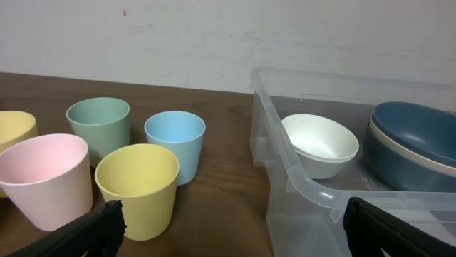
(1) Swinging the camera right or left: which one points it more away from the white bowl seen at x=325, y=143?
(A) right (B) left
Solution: B
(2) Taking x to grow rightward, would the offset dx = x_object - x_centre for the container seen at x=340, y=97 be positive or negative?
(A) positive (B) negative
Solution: A
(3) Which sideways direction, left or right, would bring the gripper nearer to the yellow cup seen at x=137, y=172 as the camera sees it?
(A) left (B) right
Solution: A
